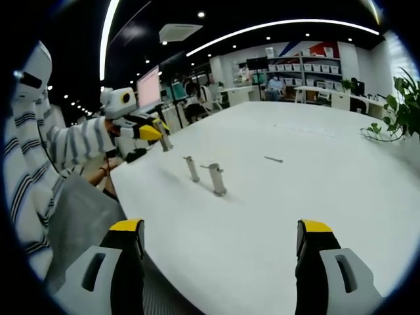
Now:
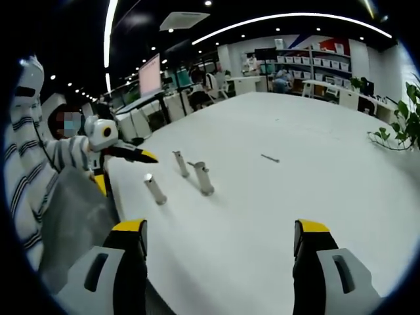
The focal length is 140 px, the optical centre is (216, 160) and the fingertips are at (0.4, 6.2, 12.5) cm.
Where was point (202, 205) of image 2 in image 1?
[215, 206]
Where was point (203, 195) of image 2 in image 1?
[217, 196]
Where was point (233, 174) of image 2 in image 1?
[243, 175]
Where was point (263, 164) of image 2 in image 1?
[267, 165]
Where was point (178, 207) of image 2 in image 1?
[191, 209]
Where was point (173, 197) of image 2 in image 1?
[185, 200]
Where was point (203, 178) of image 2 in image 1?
[217, 179]
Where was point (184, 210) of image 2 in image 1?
[198, 211]
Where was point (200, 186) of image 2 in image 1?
[213, 188]
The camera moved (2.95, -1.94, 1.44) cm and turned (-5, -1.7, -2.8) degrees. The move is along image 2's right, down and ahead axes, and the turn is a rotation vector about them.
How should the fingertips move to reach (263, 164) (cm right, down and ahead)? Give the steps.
Match in image 1: (267, 165)
Lens distortion: too large to triangulate
Depth ≈ 29.9 cm
Right of the camera ≈ 10.3 cm
Down from the camera ≈ 0.9 cm
From the fingertips = (right, down, depth) − fingertips = (10.3, 0.9, 29.9) − (0.4, 6.2, 12.5) = (9.9, -5.3, 17.4) cm
Between the fingers? no
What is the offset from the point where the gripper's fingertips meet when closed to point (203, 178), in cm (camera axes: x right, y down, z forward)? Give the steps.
Match in image 1: (217, 179)
Lens distortion: small
Corrected for the turn = (217, 179) rotated by (5, 1.7, 2.8) degrees = (221, 167)
Shift in x = 221 − 203 = 18 px
Pixels from centre = 221 − 216 = 5 px
Depth = (focal length × move right − pixels from centre × move ahead) / shift = (140 × 2.95 − 5 × 1.44) / 18 = (413 − 7.2) / 18 = 405.8 / 18 = 22.5 cm
Right of the camera = (x − centre x) × depth / focal length = (203 − 216) × 22.5 / 140 = -2.1 cm
Down from the camera = (y − centre y) × depth / focal length = (178 − 160) × 22.5 / 140 = 2.9 cm
From the fingertips = (right, down, depth) − fingertips = (-2.1, 2.9, 22.5) − (0.4, 6.2, 12.5) = (-2.5, -3.3, 10.0) cm
Between the fingers? no
